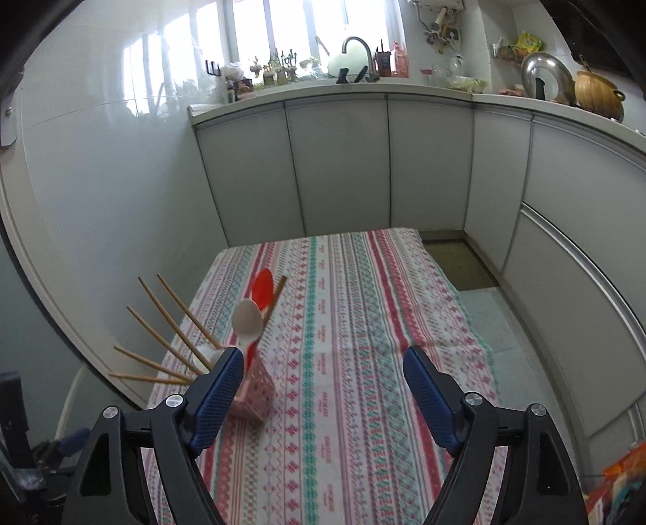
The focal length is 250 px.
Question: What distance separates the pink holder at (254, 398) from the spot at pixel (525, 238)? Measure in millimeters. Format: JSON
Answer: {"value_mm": 926}

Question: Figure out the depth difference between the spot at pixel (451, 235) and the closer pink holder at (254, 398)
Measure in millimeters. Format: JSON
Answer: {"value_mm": 875}

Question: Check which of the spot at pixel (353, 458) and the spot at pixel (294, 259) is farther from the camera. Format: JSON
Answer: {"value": "spot at pixel (294, 259)"}

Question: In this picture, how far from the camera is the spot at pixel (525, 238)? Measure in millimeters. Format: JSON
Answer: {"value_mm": 653}

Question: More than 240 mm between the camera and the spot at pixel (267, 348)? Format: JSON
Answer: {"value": true}

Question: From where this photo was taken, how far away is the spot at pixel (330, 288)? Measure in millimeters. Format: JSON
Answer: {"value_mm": 542}

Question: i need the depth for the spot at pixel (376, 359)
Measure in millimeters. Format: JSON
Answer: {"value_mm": 388}

